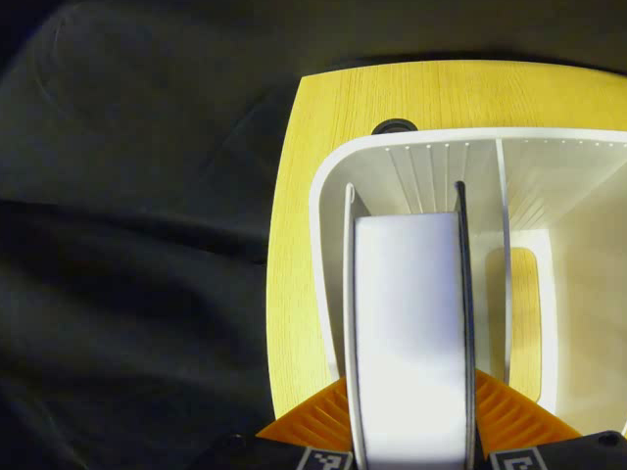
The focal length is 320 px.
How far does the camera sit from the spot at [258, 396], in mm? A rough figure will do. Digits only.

672

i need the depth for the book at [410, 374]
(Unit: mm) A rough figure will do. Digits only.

89

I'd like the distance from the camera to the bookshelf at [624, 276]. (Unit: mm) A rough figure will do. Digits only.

110

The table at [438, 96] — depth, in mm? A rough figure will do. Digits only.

304

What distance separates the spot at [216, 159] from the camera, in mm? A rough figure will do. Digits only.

421

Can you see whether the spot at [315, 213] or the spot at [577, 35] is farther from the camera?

spot at [577, 35]

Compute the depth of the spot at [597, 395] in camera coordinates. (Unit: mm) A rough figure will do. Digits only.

122

